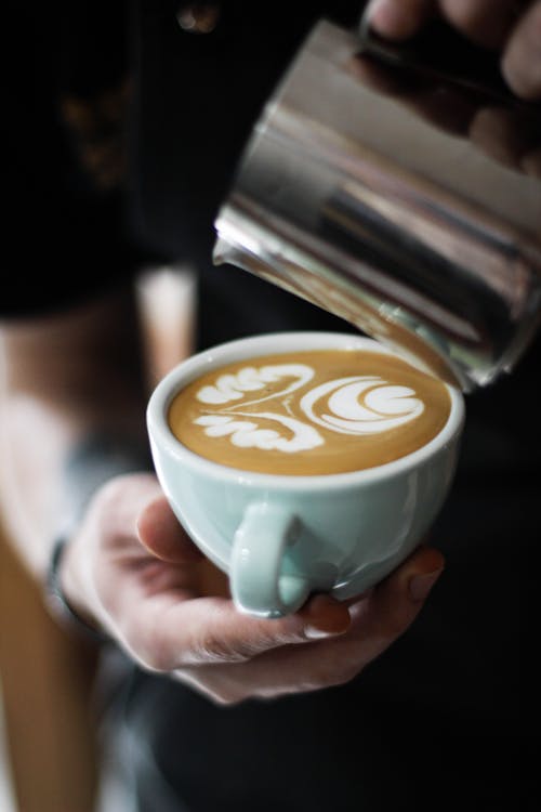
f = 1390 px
The distance from the camera to the white ceramic cup at <294, 508> is 41 cm.
From where the picture was taken, the cappuccino at <311, 413> is about 46 cm away.
From where the picture was taken, pixel <325, 445> is about 43 cm away.
The distance from the white ceramic cup at <294, 508> to the cappuccino at <311, 413> is 6 cm.
The distance between the lens and pixel <330, 511> is 41 cm.
In camera coordinates, pixel <419, 564> has a depth of 44 cm.
In the real scene, pixel <330, 511> and pixel <302, 558> are separated by 2 cm, point to point.
The distance from the camera to pixel <302, 558> comes out to 42 cm.
